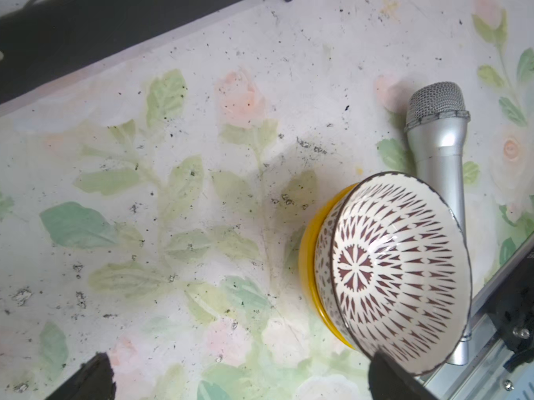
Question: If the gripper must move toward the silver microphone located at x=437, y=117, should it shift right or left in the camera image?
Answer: right

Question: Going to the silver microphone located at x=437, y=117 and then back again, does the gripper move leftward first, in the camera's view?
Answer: no

